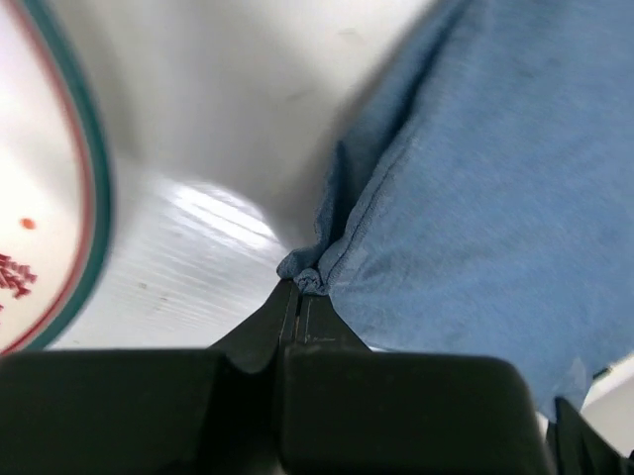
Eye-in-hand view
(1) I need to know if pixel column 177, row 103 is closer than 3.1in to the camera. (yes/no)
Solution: No.
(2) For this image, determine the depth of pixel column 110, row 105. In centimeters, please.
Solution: 11.2cm.
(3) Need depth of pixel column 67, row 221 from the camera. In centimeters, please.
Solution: 12.3cm.
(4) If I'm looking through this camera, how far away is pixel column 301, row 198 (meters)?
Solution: 0.159m.
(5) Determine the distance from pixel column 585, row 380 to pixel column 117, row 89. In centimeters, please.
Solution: 51.3cm.
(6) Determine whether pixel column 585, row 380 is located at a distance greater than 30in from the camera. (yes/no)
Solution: No.
